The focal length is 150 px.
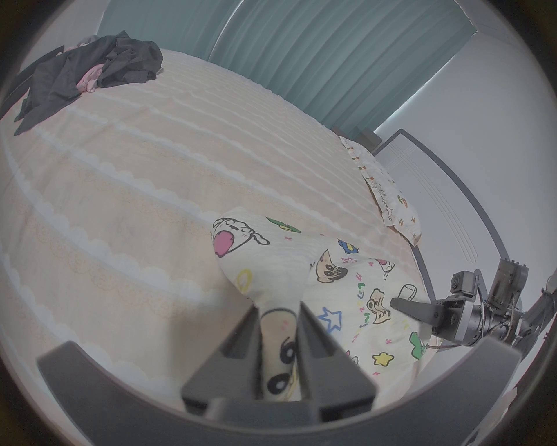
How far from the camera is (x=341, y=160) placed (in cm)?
60.8

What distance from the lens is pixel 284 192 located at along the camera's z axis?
24.0 cm

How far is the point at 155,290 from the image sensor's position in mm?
87

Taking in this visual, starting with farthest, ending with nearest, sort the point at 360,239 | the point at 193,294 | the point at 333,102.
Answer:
1. the point at 333,102
2. the point at 360,239
3. the point at 193,294

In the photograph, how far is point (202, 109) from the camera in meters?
0.254

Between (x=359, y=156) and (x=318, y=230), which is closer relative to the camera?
(x=318, y=230)

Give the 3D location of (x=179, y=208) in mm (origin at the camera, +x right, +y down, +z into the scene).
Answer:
(-98, -15, 134)

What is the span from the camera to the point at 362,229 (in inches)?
13.41

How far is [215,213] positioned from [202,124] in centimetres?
19.9

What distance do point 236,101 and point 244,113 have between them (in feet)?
0.312

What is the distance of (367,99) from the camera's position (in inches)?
40.26

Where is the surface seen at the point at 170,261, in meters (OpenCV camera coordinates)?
(-0.087, 0.032, 0.105)

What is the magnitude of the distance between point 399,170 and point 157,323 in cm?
135.0

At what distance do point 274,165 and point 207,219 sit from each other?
0.177 meters

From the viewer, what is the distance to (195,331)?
0.090 metres

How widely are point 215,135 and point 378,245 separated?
450 mm

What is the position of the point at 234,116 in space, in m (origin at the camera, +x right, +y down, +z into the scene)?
(-0.102, -0.254, 0.306)

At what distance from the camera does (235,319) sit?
0.112 m

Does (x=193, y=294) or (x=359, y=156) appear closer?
(x=193, y=294)

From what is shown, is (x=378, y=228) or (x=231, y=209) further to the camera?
(x=378, y=228)

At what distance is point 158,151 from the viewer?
14.9 cm

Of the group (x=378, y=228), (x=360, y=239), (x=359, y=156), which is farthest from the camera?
(x=359, y=156)

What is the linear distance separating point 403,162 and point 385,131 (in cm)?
48.5
